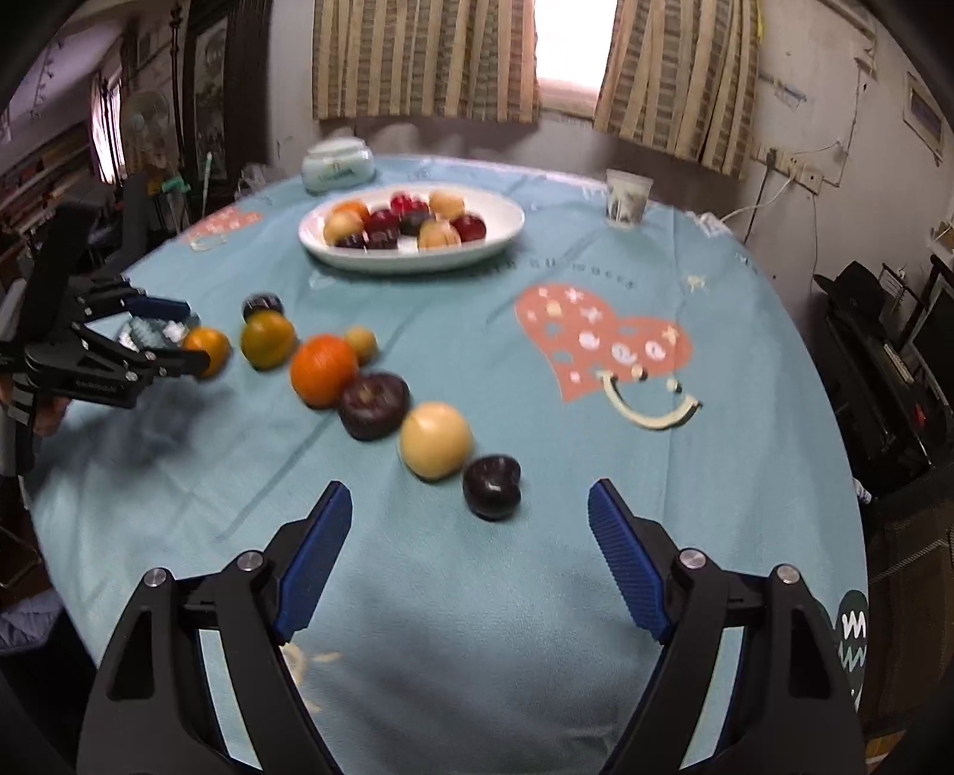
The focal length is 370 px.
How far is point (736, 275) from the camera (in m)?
0.372
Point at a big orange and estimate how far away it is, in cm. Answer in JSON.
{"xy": [322, 369], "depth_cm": 20.2}
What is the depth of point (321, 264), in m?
0.343
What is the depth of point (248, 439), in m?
0.194
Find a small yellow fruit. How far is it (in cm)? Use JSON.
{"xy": [359, 337], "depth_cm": 23.5}
